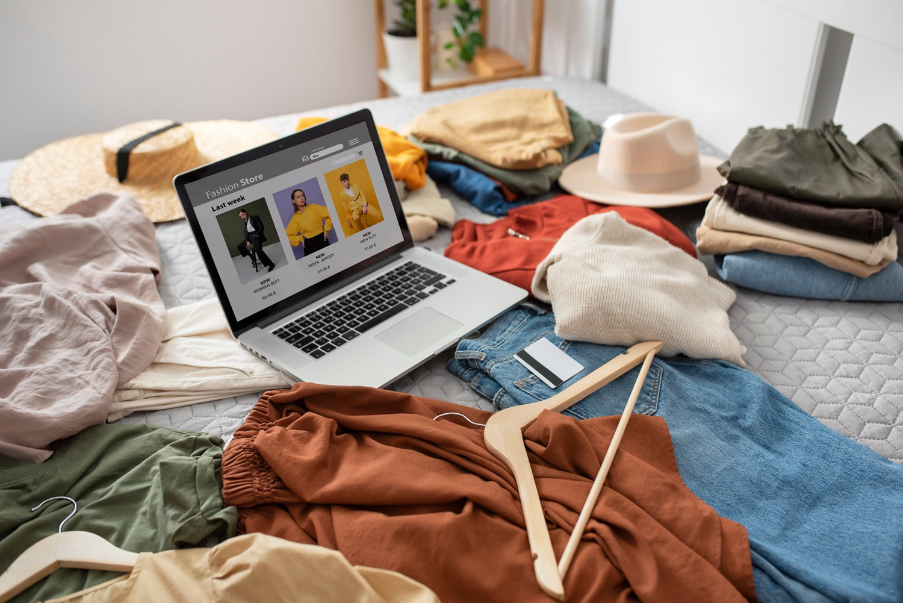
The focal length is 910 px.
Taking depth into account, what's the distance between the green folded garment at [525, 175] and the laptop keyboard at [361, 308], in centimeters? 51.5 centimeters.
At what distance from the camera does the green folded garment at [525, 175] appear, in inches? 66.7 inches.
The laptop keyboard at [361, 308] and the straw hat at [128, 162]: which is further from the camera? The straw hat.
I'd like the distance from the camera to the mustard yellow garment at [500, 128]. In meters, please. 1.792 meters.
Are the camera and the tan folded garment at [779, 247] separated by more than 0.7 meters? Yes.
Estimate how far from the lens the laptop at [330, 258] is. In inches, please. 53.1 inches.
